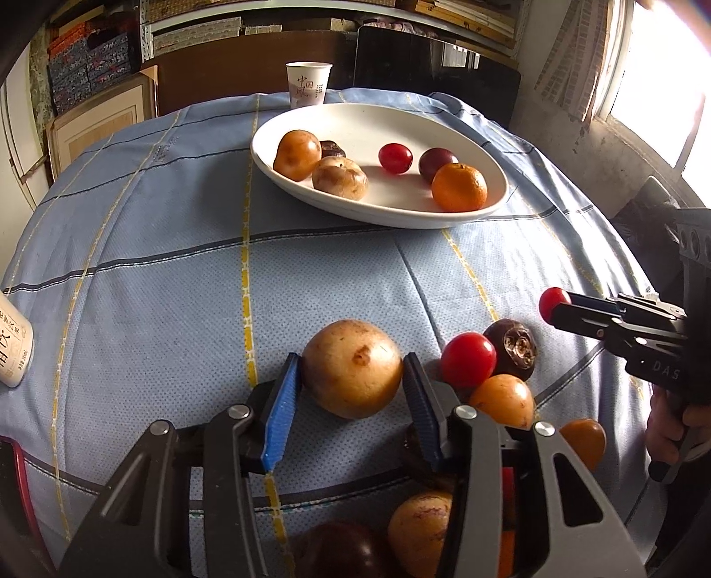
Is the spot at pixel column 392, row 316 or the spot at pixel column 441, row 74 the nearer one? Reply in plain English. I'd say the spot at pixel column 392, row 316.
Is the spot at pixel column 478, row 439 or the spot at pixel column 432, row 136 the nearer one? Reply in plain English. I'd say the spot at pixel column 478, row 439.
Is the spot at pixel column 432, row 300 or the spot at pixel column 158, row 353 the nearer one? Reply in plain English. I'd say the spot at pixel column 158, row 353.
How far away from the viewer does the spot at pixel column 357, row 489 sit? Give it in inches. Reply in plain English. 4.1 in, roughly.
